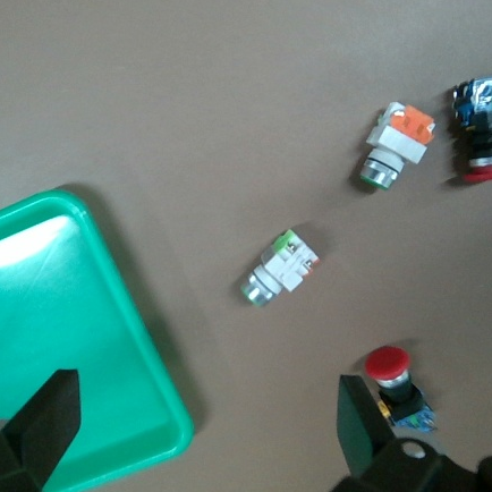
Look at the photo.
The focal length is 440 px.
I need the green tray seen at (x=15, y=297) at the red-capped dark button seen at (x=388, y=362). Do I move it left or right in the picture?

Right

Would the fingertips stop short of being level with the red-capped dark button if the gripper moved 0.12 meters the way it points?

Yep

